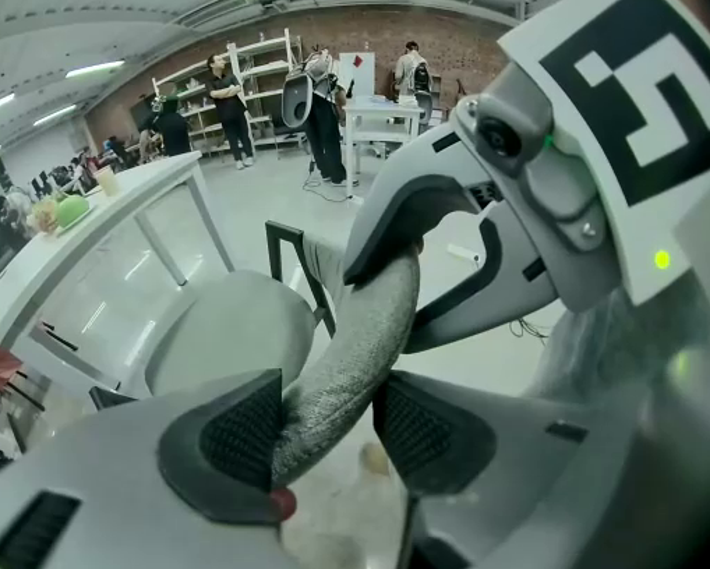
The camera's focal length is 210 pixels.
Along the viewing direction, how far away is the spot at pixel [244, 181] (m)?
approx. 2.19 meters
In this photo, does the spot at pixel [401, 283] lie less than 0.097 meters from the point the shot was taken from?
nope
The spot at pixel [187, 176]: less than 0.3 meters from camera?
nope
